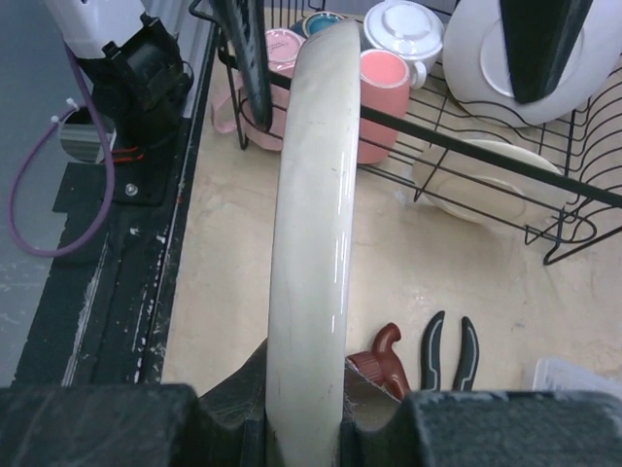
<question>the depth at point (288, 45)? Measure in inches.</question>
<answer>about 16.5 inches</answer>
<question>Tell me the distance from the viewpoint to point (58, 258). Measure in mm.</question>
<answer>about 437 millimetres</answer>
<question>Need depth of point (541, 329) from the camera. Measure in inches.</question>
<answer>about 17.9 inches</answer>
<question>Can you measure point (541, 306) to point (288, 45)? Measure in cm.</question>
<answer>about 39.0 centimetres</answer>
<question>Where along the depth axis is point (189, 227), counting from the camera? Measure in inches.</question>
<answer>about 18.7 inches</answer>
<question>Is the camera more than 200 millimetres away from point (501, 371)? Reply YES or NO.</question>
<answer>YES</answer>
